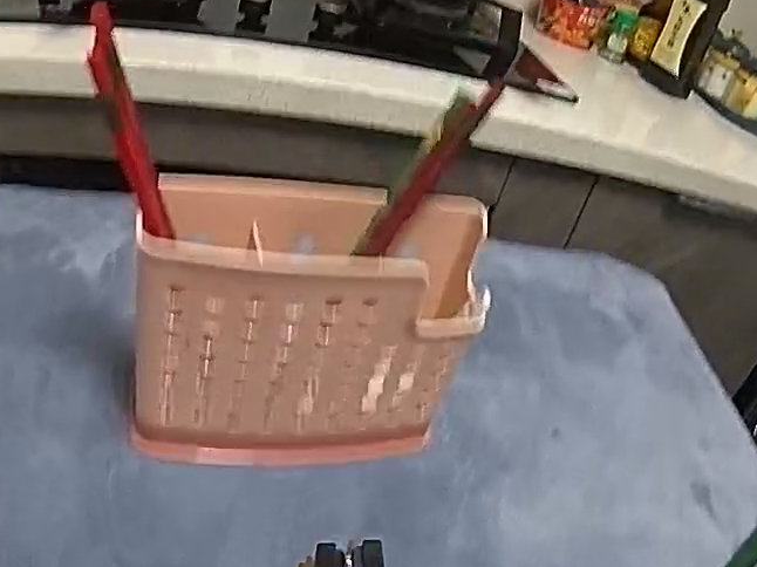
I'm wondering whether the pink basket near 278,347 is less wide than 34 centimetres. Format: JSON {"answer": true}
depth check: the bright red chopstick near 102,61 vs the pink basket near 278,347, which is farther
Format: JSON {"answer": "pink basket"}
